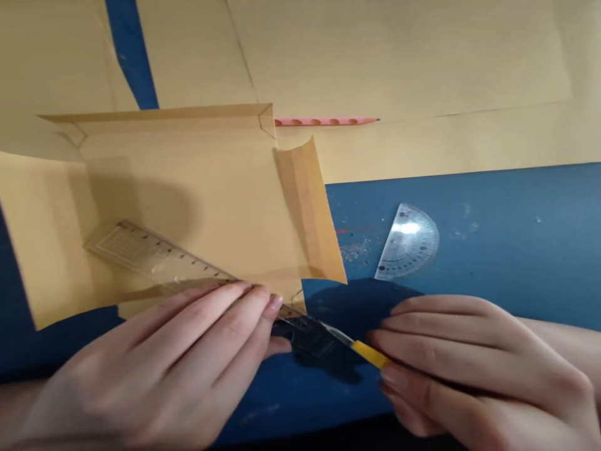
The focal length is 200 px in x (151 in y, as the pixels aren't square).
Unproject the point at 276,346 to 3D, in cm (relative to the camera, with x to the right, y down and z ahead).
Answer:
(-1.7, 11.5, 14.1)

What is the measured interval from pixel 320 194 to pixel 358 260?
83 millimetres

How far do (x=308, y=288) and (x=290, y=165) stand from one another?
129 mm

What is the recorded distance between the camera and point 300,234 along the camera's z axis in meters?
0.156

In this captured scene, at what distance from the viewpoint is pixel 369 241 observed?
0.556ft

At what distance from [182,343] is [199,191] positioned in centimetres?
12.0

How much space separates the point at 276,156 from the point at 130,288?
0.165m

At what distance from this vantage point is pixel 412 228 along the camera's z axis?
176 millimetres

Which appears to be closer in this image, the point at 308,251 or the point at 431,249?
the point at 308,251

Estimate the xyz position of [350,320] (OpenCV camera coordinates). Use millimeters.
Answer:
(43, 107, 169)

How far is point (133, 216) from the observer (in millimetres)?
140

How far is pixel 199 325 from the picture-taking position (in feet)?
0.321

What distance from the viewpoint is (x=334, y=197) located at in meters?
0.164

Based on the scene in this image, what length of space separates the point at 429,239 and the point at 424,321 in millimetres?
96

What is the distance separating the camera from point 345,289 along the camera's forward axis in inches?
6.55

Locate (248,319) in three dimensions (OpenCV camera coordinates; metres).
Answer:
(-0.029, 0.069, 0.110)

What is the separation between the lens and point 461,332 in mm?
103

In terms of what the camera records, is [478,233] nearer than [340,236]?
No

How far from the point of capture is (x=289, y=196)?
0.505 feet

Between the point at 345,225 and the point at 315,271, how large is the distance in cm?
5.5
